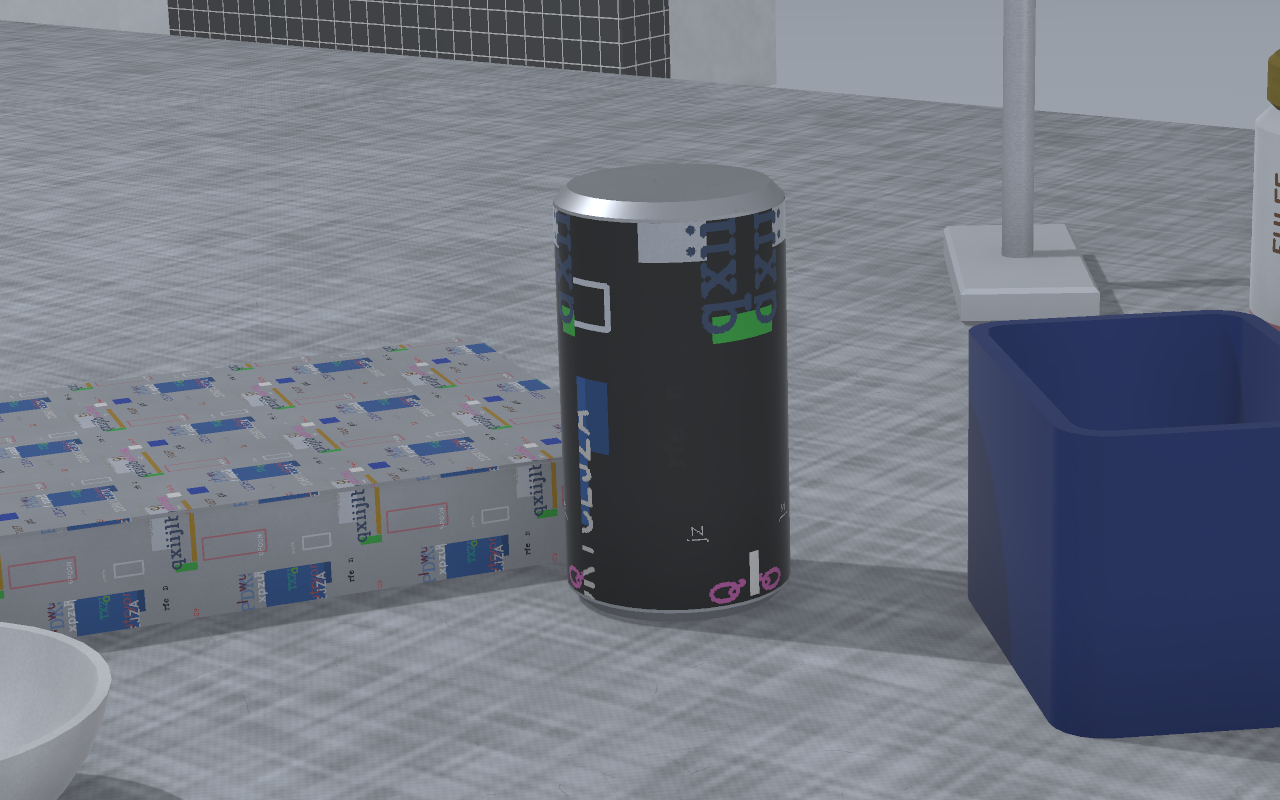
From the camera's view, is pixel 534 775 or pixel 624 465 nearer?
pixel 534 775

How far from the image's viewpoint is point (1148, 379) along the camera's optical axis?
0.78 m

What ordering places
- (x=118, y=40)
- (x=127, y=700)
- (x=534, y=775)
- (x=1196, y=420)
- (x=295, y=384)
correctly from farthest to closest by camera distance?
(x=118, y=40), (x=295, y=384), (x=1196, y=420), (x=127, y=700), (x=534, y=775)

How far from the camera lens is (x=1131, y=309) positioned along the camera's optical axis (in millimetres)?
1117

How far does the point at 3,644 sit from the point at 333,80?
3.767 feet

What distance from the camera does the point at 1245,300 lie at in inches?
44.36

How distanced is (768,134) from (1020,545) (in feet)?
2.80

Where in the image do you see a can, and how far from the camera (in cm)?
(673,389), 75.1 cm

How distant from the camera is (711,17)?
5.92 metres

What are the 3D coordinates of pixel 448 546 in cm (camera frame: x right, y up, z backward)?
(-5.8, -4.4, -81.2)

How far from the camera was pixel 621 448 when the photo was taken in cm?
75.9

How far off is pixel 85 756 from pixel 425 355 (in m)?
0.33

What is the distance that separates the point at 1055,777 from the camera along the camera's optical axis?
66.0 cm

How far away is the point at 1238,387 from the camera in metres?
0.78

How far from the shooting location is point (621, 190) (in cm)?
75.9

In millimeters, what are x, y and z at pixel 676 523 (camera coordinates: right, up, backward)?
(10, -35, -761)

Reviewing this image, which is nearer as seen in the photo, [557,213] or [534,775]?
[534,775]

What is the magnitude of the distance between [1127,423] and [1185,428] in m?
0.12
